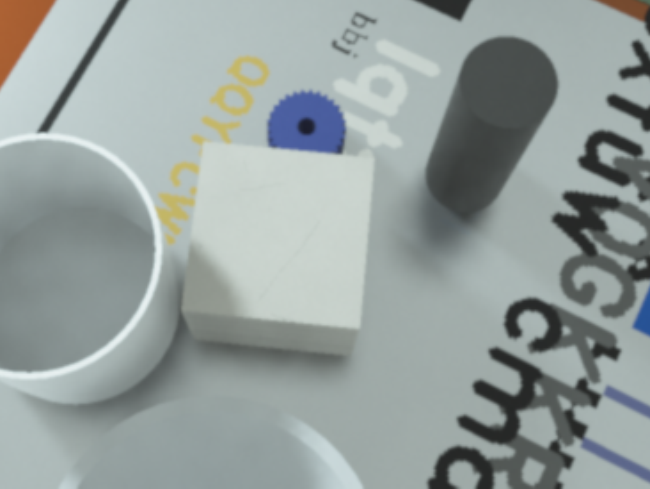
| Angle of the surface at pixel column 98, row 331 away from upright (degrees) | 90° |
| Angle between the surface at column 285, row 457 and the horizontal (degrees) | 52° |
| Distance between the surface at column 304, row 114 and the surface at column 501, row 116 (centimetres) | 9 centimeters |
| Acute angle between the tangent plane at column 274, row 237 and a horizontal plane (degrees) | 0° |
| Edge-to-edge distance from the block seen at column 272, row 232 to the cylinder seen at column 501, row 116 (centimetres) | 2 centimeters |
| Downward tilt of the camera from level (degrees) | 76° |
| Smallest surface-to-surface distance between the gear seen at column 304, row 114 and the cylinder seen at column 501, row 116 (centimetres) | 3 centimeters |
